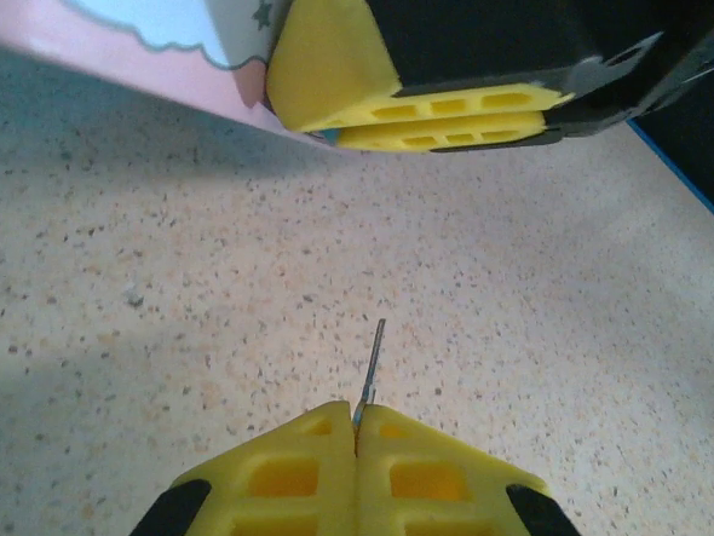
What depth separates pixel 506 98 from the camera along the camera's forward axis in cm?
9.8

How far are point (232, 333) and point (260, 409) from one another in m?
0.032

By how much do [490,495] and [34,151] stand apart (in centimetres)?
20.8

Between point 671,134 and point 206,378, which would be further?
point 671,134

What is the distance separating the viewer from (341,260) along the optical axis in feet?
0.773

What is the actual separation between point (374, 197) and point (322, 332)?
0.328ft

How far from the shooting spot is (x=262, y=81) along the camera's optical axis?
0.115 m

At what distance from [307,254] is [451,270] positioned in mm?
92

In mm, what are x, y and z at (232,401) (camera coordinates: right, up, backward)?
(-45, -49, -172)

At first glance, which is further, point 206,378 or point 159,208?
point 159,208

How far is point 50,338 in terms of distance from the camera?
0.154 metres

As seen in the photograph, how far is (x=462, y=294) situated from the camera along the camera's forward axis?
0.266 meters

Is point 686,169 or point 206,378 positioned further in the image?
point 686,169

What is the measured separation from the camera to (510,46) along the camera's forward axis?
0.085m

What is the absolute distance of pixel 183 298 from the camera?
184mm

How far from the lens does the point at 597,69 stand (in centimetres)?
8.6

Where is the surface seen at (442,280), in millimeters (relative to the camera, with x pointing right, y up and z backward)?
(48, -7, -265)

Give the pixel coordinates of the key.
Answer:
(375,356)
